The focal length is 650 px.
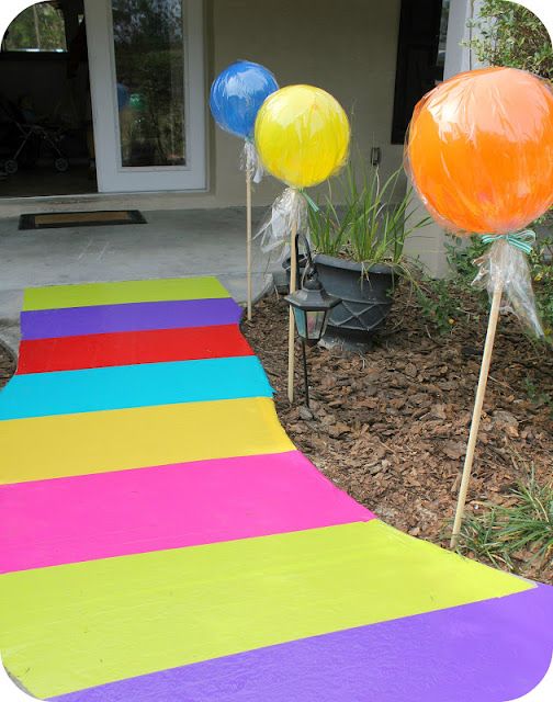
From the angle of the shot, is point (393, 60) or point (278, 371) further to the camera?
point (393, 60)

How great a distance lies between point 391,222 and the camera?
3922 millimetres

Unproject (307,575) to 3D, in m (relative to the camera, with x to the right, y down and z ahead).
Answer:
(0.11, 0.78, 2.25)

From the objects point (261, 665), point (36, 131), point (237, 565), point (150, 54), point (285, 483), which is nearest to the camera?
point (261, 665)

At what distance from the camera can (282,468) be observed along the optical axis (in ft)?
9.48

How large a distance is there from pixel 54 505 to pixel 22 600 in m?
0.54

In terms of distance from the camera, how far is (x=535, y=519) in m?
2.52

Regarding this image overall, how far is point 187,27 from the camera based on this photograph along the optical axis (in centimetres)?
735

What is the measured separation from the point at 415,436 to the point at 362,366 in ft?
2.60

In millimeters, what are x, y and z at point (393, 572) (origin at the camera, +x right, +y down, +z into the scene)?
(409, 774, 2266)

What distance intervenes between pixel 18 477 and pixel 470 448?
6.18 feet

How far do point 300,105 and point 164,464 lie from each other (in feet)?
5.87

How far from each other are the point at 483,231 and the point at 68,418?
2199 mm

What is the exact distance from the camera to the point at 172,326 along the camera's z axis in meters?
4.44

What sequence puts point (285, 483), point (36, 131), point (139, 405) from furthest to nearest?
point (36, 131)
point (139, 405)
point (285, 483)

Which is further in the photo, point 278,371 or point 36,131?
point 36,131

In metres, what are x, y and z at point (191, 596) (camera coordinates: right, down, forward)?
(-0.28, 0.82, 2.15)

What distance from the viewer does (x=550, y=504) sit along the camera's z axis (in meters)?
2.57

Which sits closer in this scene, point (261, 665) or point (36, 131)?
point (261, 665)

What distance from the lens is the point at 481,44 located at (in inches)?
140

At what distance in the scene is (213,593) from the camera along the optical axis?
7.09 feet

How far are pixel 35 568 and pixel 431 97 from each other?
211 centimetres

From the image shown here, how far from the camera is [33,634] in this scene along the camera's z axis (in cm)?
199
